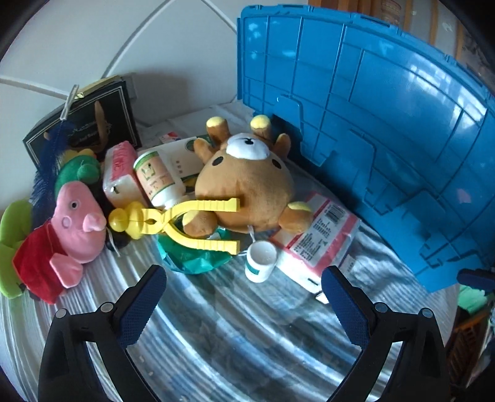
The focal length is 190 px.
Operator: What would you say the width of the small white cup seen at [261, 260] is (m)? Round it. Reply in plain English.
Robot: The small white cup seen at [261, 260] measures 0.03 m across.
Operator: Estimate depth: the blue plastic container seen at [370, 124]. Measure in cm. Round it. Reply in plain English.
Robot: The range from the camera to the blue plastic container seen at [370, 124] is 16 cm.
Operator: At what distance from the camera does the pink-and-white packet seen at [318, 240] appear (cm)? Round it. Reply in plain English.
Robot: From the lens, the pink-and-white packet seen at [318, 240] is about 21 cm away.
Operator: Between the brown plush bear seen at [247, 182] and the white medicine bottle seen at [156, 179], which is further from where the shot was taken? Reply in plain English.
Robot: Between the white medicine bottle seen at [156, 179] and the brown plush bear seen at [247, 182], the greater distance from the camera belongs to the white medicine bottle.
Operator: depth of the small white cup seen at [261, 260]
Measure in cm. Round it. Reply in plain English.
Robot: The distance between the lens and the small white cup seen at [261, 260] is 19 cm.
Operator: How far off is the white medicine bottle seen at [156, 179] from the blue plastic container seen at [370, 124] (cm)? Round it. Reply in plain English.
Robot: From the blue plastic container seen at [370, 124] to the white medicine bottle seen at [156, 179] it is 27 cm.
